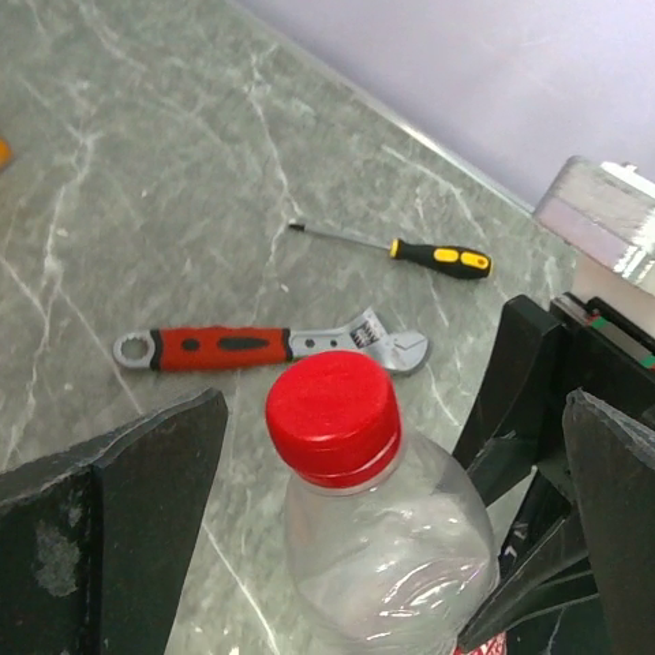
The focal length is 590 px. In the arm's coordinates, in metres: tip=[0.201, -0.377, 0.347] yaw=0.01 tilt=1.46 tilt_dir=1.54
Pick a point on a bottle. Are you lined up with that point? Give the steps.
Bottle: pixel (386, 519)
Where the gripper would land, going straight down: (392, 400)
Offset right in the image ≈ 0.009 m
Offset up in the image ≈ -0.021 m
Image right, in the arm's axes = (cos(yaw), sin(yaw)) = (cos(0.01), sin(0.01)) = (1.000, 0.010)
Image up, in the arm's axes = (-sin(yaw), cos(yaw)) = (-0.010, 1.000)
Move = offset right × image right + offset up × image up = 0.009 × (1.000, 0.010) + (-0.021) × (-0.010, 1.000) = (0.009, -0.021) m
Goal = tip + move = (0.201, -0.377) + (0.009, -0.021) = (0.210, -0.398) m
Length of the move = √(0.009² + (-0.021)²) = 0.023 m
Lined up (within 0.02 m)? 0.023 ≥ 0.02, so no
